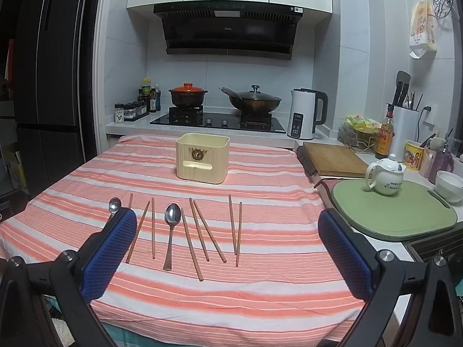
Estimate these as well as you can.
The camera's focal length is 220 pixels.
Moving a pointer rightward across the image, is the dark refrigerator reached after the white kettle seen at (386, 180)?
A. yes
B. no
B
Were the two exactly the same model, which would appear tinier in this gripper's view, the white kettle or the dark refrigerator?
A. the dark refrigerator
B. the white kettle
A
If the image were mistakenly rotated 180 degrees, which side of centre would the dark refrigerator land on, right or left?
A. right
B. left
A
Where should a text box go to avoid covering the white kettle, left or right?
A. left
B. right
A
